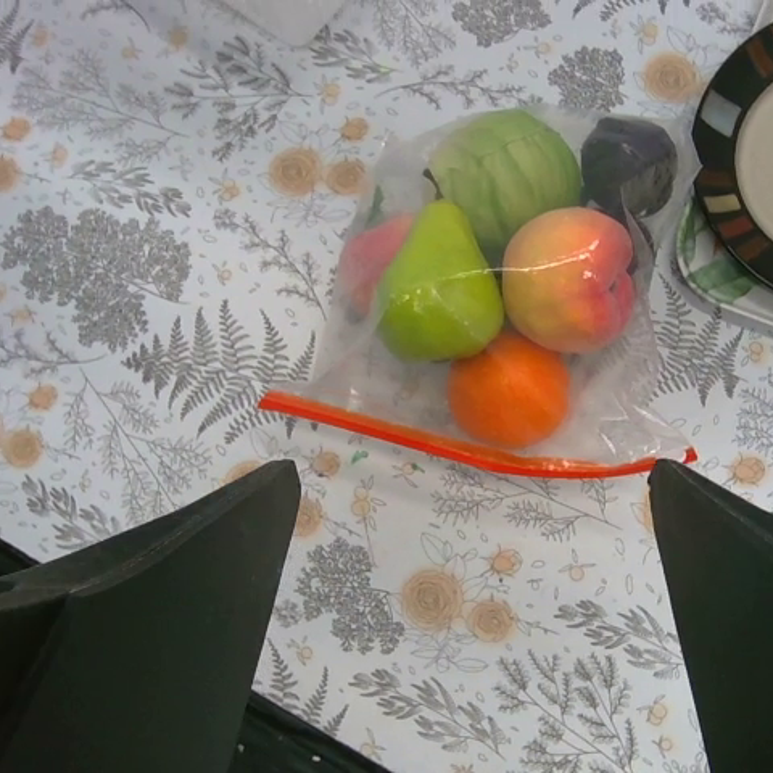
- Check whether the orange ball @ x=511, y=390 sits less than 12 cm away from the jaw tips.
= no
